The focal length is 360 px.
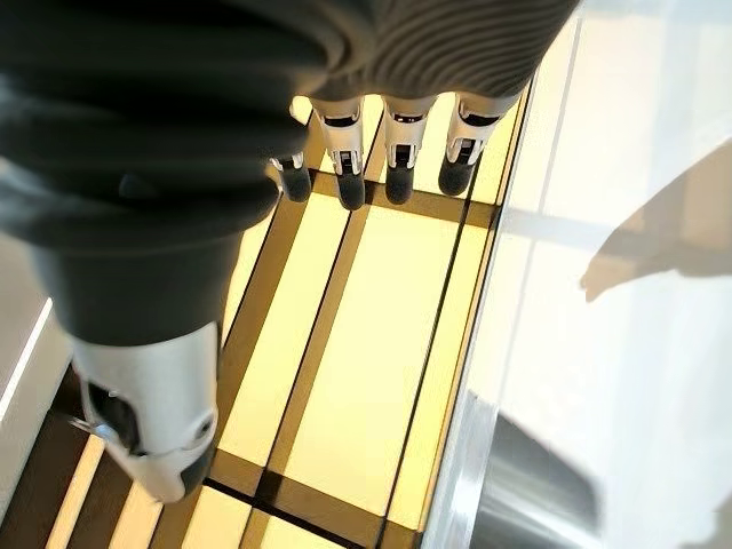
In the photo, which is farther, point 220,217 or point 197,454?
point 197,454

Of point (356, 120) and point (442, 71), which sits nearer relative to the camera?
point (442, 71)

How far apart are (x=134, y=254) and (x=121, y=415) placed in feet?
0.115

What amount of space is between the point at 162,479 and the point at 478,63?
0.114 metres

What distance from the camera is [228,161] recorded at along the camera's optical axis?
58 millimetres

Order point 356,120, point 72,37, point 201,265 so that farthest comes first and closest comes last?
point 356,120 > point 201,265 > point 72,37

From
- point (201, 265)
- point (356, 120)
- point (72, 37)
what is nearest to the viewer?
point (72, 37)

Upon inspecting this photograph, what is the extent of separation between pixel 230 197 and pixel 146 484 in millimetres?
66

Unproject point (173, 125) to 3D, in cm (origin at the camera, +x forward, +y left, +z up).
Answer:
(5.2, 2.5, 2.4)

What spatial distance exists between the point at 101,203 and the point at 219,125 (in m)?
0.021

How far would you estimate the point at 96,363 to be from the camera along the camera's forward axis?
64mm

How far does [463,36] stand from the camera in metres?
0.071

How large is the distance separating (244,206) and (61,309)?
0.112ft

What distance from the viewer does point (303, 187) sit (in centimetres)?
18.2

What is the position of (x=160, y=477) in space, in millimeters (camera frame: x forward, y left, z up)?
(80, 41, -41)

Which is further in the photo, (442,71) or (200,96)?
(442,71)

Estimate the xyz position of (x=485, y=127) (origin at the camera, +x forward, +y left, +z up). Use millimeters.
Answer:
(123, -46, 56)

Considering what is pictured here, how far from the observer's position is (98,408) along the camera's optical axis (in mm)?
69

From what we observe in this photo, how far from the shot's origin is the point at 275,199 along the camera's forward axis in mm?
68

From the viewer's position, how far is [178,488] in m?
0.083

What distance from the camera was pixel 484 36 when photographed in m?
0.071

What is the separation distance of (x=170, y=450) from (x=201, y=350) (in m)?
0.024

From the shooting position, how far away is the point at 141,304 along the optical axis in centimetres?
6.0
